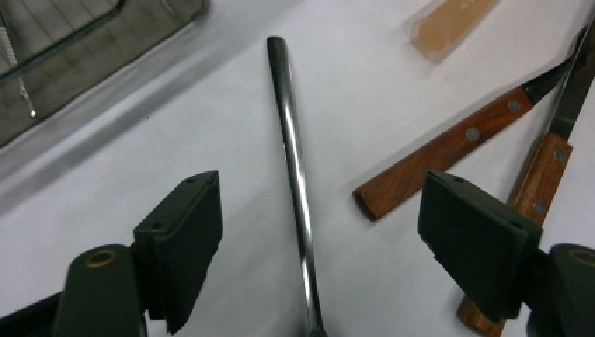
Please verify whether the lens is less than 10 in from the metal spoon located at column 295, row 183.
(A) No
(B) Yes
B
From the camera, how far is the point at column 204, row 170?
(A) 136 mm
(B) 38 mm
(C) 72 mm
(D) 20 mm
A
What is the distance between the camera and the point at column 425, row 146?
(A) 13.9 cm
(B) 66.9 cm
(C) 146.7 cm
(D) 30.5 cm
A
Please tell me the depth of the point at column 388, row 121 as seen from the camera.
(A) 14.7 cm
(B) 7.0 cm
A
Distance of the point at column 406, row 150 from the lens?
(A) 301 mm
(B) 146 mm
B
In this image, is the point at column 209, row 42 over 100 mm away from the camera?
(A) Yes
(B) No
A
